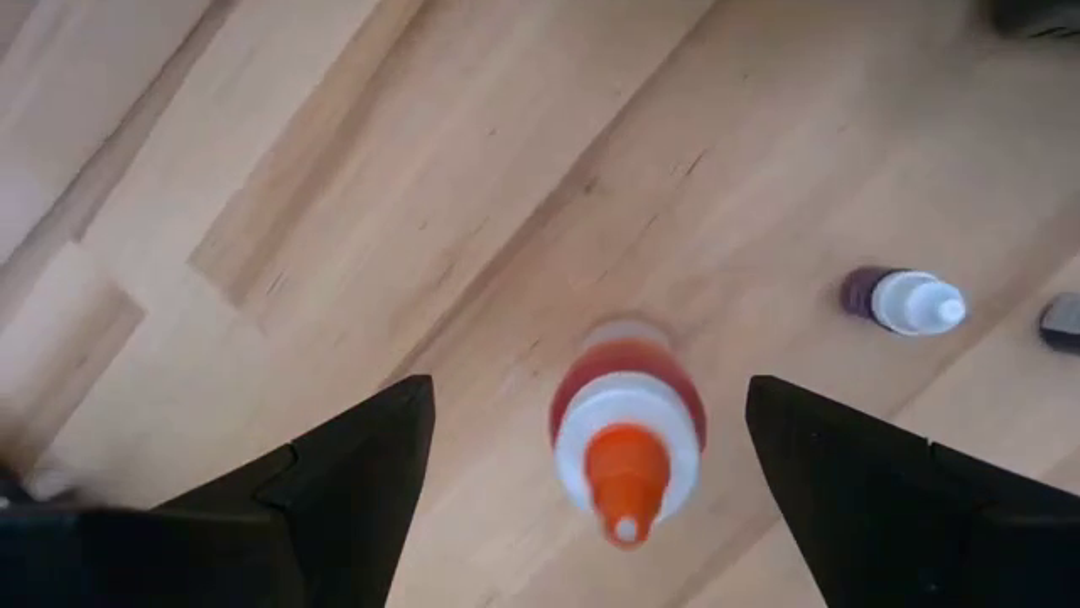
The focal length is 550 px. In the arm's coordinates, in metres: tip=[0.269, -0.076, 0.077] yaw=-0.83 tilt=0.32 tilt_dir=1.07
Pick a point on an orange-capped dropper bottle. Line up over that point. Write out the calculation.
Orange-capped dropper bottle: at (625, 443)
Going straight down, the gripper lands at: (594, 404)
Offset right in the image ≈ 0.006 m
Offset up in the image ≈ -0.004 m
Image right, in the arm's axes = (cos(yaw), sin(yaw)) = (cos(-0.83), sin(-0.83)) = (0.675, -0.738)
Image up, in the arm's axes = (-sin(yaw), cos(yaw)) = (0.738, 0.675)
Move = offset right × image right + offset up × image up = 0.006 × (0.675, -0.738) + (-0.004) × (0.738, 0.675) = (0.001, -0.007) m
Goal = tip + move = (0.269, -0.076) + (0.001, -0.007) = (0.270, -0.083) m
Distance to move = √(0.001² + (-0.007)²) = 0.007 m
Lined up before moving (within 0.02 m)? 0.007 < 0.02, so yes
